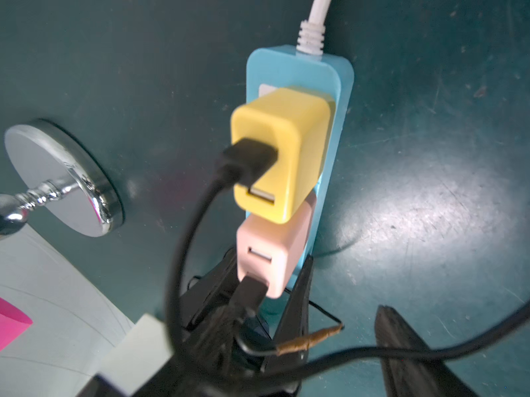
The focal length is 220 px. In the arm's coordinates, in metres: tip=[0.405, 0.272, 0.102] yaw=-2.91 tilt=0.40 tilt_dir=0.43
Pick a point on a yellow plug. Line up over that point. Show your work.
Yellow plug: pixel (280, 151)
Going straight down, the gripper lands at: (341, 208)
Offset right in the image: about -0.016 m
Offset up in the image: about 0.062 m
Image right, in the arm's axes = (cos(yaw), sin(yaw)) = (cos(-2.91), sin(-2.91)) = (-0.973, -0.230)
Image up, in the arm's axes = (-sin(yaw), cos(yaw)) = (0.230, -0.973)
Move = offset right * image right + offset up * image up = -0.016 * (-0.973, -0.230) + 0.062 * (0.230, -0.973) = (0.030, -0.057) m
Target = tip + move = (0.405, 0.272) + (0.030, -0.057) = (0.435, 0.215) m
Length of the move = sqrt(0.030^2 + (-0.057)^2) = 0.064 m
Already lined up (within 0.02 m)? 0.064 >= 0.02, so no
